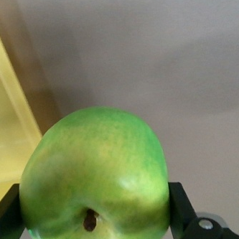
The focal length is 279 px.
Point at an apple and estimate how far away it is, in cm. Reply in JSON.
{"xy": [97, 179], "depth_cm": 12.3}
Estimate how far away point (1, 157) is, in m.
0.330
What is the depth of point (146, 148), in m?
0.143
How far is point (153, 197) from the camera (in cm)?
12.9
